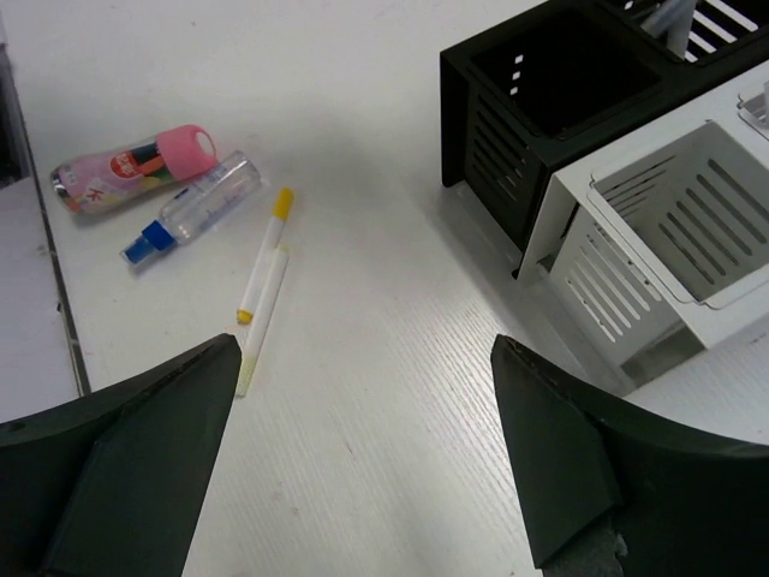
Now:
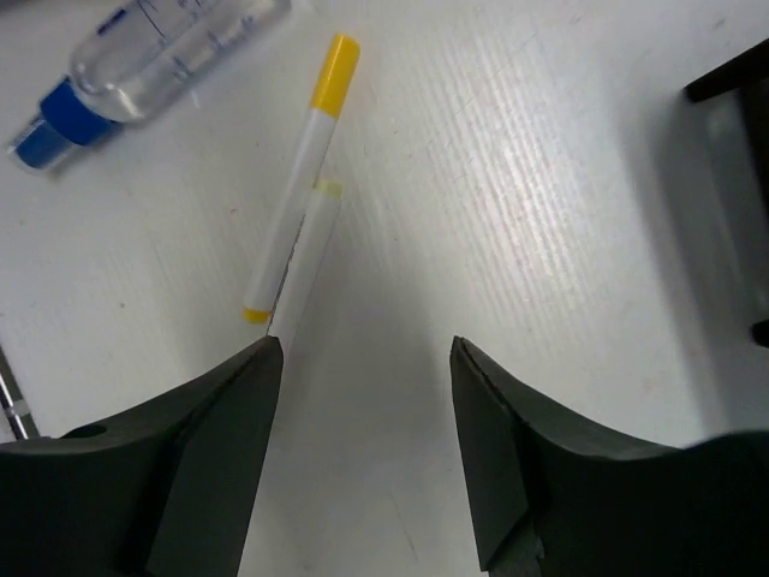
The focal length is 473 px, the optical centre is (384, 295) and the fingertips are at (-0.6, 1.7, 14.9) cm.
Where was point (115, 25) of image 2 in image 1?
[183, 195]
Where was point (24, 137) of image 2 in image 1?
[130, 247]
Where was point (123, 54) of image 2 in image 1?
[183, 208]
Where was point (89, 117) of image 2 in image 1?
[165, 235]
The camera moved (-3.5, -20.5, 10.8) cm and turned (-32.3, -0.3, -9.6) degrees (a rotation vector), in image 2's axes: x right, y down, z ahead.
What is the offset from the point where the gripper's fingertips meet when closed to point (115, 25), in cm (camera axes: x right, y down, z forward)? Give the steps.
Same point in image 1: (183, 195)
Lens distortion: small
Without the rotation = (183, 195) rotated by (32.3, 0.3, 9.6) degrees = (162, -217)
Disparity in y = -217 - 25 = -242 px
Pixels from centre = -217 - 295 = -512 px
Depth = (focal length * move down - pixels from centre * move ahead) / disparity = (473 * (-20.5) - (-512) * 10.8) / (-242) = (-9696.5 - (-5529.6)) / (-242) = -4166.9 / (-242) = 17.2 cm
Right of the camera ≈ -9.9 cm
Down from the camera ≈ -10.0 cm
From the fingertips = (right, down, depth) - fingertips = (-9.9, -10.0, 17.2) - (-0.6, 1.7, 14.9) = (-9.3, -11.7, 2.3) cm
Is that point where the fingertips would close? no
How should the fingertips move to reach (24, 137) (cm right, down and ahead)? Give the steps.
Same point in image 1: (130, 247)
Lens distortion: small
Without the rotation = (130, 247) rotated by (32.3, 0.3, 9.6) degrees = (99, -136)
Disparity in y = -136 - 137 = -273 px
Pixels from centre = -136 - 295 = -431 px
Depth = (focal length * move down - pixels from centre * move ahead) / disparity = (473 * (-20.5) - (-431) * 10.8) / (-273) = (-9696.5 - (-4654.8)) / (-273) = -5041.7 / (-273) = 18.5 cm
Right of the camera ≈ -14.3 cm
Down from the camera ≈ -6.3 cm
From the fingertips = (right, down, depth) - fingertips = (-14.3, -6.3, 18.5) - (-0.6, 1.7, 14.9) = (-13.7, -8.0, 3.6) cm
Is that point where the fingertips would close? no
